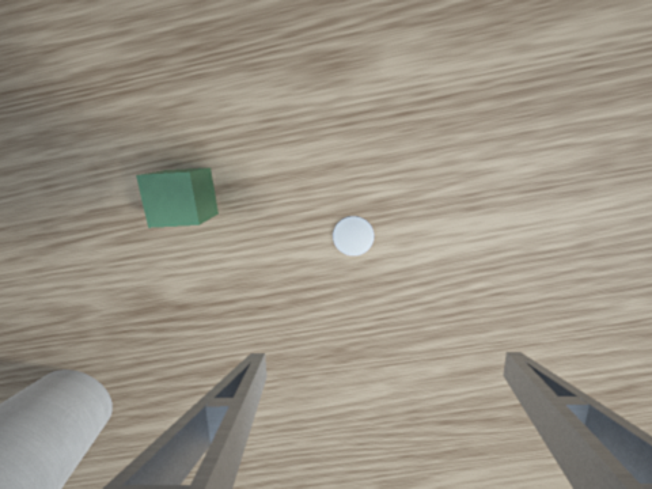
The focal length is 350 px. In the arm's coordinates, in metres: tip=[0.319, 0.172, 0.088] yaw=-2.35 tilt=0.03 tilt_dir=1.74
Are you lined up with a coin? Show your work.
Coin: pixel (353, 235)
Where the gripper would land: (367, 238)
Gap right in the picture ≈ -0.008 m
Gap up in the picture ≈ 0.002 m
Picture right, in the arm's axes = (cos(yaw), sin(yaw)) = (cos(-2.35), sin(-2.35)) = (-0.703, -0.711)
Picture up, in the arm's axes = (-sin(yaw), cos(yaw)) = (0.711, -0.703)
Move = gap right · picture right + gap up · picture up = -0.008 · (-0.703, -0.711) + 0.002 · (0.711, -0.703) = (0.007, 0.004) m
New position = tip + move = (0.319, 0.172) + (0.007, 0.004) = (0.326, 0.176) m
Length of the move = √(0.007² + 0.004²) = 0.008 m
Lined up (within 0.02 m)? 0.008 < 0.02, so yes
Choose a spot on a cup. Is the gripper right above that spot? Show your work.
Cup: pixel (21, 439)
Where the gripper would land: (367, 238)
Gap right in the picture ≈ -0.182 m
Gap up in the picture ≈ -0.094 m
Picture right, in the arm's axes = (cos(yaw), sin(yaw)) = (cos(-2.35), sin(-2.35)) = (-0.703, -0.711)
Picture up, in the arm's axes = (-sin(yaw), cos(yaw)) = (0.711, -0.703)
Move = gap right · picture right + gap up · picture up = -0.182 · (-0.703, -0.711) + (-0.094) · (0.711, -0.703) = (0.061, 0.195) m
New position = tip + move = (0.319, 0.172) + (0.061, 0.195) = (0.380, 0.367) m
Length of the move = √(0.061² + 0.195²) = 0.204 m
Lined up (within 0.02 m)? 0.204 ≥ 0.02, so no
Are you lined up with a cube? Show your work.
Cube: pixel (178, 197)
Where the gripper would land: (367, 238)
Gap right in the picture ≈ -0.095 m
Gap up in the picture ≈ 0.029 m
Picture right, in the arm's axes = (cos(yaw), sin(yaw)) = (cos(-2.35), sin(-2.35)) = (-0.703, -0.711)
Picture up, in the arm's axes = (-sin(yaw), cos(yaw)) = (0.711, -0.703)
Move = gap right · picture right + gap up · picture up = -0.095 · (-0.703, -0.711) + 0.029 · (0.711, -0.703) = (0.087, 0.047) m
New position = tip + move = (0.319, 0.172) + (0.087, 0.047) = (0.406, 0.219) m
Length of the move = √(0.087² + 0.047²) = 0.099 m
Lined up (within 0.02 m)? 0.099 ≥ 0.02, so no
